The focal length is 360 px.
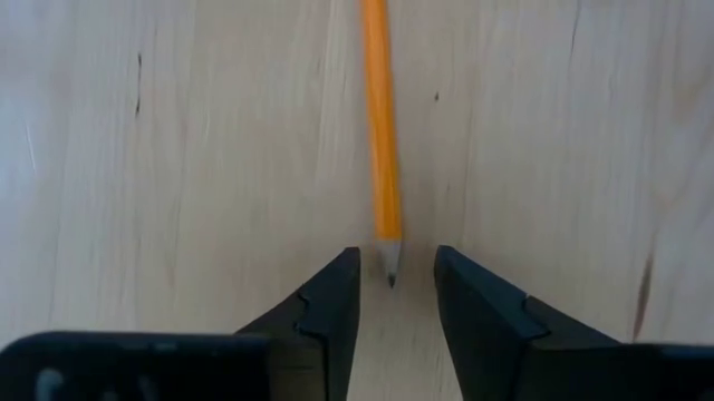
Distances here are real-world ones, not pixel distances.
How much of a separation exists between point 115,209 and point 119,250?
0.014 metres

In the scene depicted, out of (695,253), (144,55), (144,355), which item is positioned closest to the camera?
(144,355)

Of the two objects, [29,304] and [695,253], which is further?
[29,304]

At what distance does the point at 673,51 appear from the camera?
9.9 centimetres

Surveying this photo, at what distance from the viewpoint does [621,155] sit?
3.96 inches

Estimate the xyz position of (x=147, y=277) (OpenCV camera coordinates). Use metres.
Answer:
(-0.071, 0.025, 0.119)

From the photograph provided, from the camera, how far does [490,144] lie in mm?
106

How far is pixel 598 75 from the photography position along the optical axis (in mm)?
102

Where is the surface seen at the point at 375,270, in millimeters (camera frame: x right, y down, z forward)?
(5, 20, 110)

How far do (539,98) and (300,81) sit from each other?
7.2 cm

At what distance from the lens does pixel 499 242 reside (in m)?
0.105

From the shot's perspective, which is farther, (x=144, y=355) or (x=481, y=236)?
(x=481, y=236)

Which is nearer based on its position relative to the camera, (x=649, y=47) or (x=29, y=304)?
(x=649, y=47)

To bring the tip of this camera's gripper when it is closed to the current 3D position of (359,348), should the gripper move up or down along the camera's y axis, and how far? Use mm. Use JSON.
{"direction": "down", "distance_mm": 25}

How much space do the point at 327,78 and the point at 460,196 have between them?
0.179ft

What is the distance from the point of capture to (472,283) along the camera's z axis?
3.14 inches

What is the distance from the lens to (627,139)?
100 millimetres

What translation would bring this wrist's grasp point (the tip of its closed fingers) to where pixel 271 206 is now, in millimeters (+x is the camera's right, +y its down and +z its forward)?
(-38, -18, 5)

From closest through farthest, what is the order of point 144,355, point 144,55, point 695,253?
point 144,355, point 695,253, point 144,55

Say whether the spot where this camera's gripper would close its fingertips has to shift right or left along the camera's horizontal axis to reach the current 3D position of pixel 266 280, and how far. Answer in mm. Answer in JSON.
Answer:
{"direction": "left", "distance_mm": 40}

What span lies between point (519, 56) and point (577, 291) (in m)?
0.070

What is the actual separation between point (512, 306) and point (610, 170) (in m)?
0.060

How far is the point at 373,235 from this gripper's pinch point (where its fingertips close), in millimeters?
11

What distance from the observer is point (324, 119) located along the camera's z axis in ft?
0.368

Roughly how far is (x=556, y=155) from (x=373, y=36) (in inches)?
2.52

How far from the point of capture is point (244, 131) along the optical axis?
0.115 m

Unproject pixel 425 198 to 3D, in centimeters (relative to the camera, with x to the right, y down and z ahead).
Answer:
(2.0, -0.2, 10.8)
